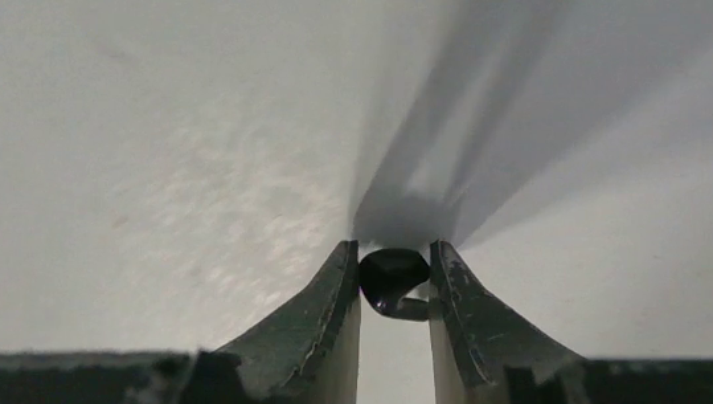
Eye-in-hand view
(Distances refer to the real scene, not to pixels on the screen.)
<question>Can you measure point x=667, y=300 to point x=65, y=8? Reply in plain English.</question>
<answer>approx 16.6 cm</answer>
<question>How far off is point x=65, y=8 from whoever took this picture? Reply in plain English.</question>
<answer>It's roughly 12.3 cm from the lens.</answer>
<question>Would you say point x=453, y=322 is behind point x=351, y=220, depth-wise, from the camera's view?</question>
<answer>no</answer>
<question>depth of point x=667, y=300
Reply in plain English.</question>
<answer>15.4 cm, roughly.</answer>
